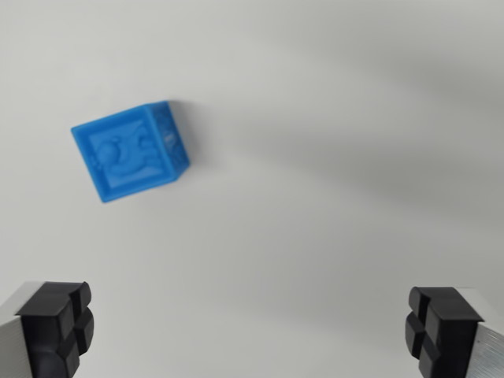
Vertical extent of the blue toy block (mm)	51
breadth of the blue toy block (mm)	68
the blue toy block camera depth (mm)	269
